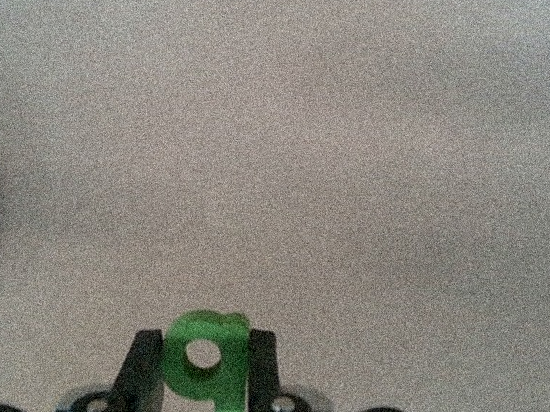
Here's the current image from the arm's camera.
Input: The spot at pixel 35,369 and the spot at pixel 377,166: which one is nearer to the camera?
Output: spot at pixel 377,166
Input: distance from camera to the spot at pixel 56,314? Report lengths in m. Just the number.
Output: 0.313
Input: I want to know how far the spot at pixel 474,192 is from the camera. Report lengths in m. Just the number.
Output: 0.279
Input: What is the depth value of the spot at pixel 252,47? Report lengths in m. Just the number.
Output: 0.260
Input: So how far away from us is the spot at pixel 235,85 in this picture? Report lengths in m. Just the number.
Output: 0.266
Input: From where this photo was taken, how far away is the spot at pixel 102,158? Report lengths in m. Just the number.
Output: 0.281
